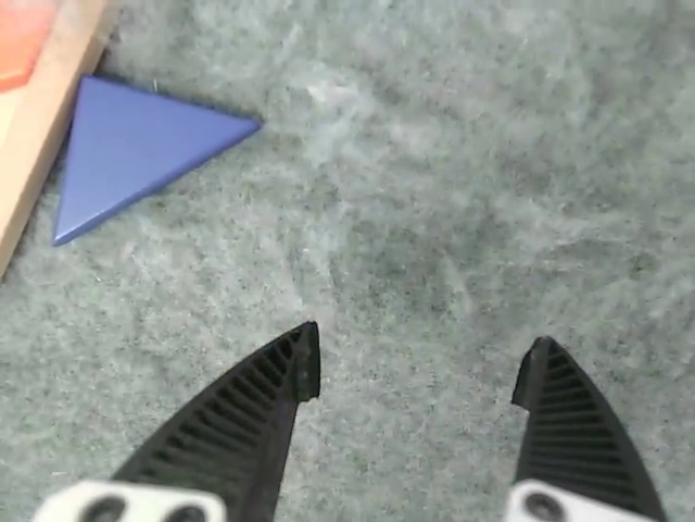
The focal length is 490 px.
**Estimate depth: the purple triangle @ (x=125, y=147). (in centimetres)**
Approx. 13.3 cm

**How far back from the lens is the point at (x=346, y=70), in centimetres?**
Approx. 13.9 cm

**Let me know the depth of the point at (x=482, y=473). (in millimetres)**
Approx. 168 mm

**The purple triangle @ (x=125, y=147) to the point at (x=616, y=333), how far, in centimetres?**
Approx. 15.9 cm

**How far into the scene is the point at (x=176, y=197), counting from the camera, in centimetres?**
Approx. 14.5 cm

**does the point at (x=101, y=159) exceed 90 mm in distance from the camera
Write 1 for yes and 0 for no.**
1

